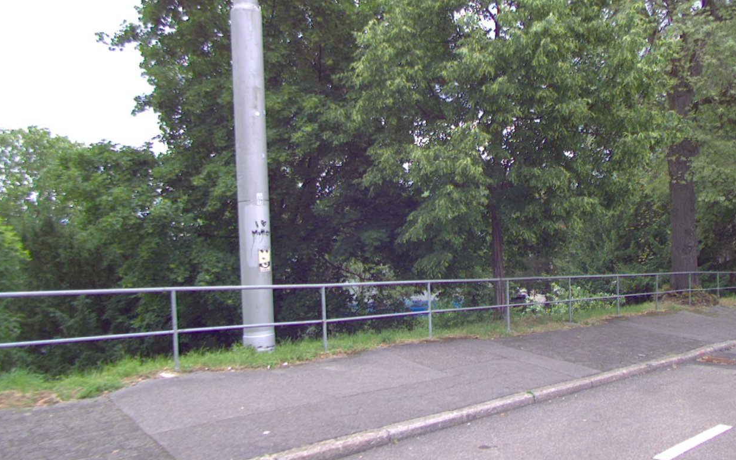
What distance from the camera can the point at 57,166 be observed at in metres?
12.9

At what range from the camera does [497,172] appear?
33.6ft

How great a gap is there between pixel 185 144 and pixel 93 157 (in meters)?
1.87

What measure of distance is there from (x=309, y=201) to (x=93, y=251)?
630 cm

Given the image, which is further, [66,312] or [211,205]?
[66,312]

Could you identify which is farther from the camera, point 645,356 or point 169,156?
point 169,156

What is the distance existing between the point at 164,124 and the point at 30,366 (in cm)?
636

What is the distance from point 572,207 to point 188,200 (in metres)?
7.77

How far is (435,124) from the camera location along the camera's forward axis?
10313mm

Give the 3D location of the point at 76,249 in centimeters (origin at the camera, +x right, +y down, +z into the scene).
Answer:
(-829, 55, 1679)

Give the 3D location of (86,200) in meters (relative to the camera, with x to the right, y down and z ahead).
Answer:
(-5.53, -0.57, 11.66)

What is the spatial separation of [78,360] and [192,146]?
5728mm

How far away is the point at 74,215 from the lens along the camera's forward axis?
15679mm

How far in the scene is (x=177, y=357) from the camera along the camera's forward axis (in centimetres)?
1529

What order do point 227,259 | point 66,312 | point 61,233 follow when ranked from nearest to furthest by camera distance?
point 61,233, point 66,312, point 227,259

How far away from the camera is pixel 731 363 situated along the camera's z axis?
28.2ft

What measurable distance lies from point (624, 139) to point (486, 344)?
3981 mm

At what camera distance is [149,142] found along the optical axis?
13289 mm

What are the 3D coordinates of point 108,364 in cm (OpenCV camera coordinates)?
(-652, 324, 1473)

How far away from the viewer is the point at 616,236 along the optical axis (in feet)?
130

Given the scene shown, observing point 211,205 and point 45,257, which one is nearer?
point 211,205

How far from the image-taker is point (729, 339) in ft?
34.1

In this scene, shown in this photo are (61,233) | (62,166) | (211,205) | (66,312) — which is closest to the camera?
(211,205)
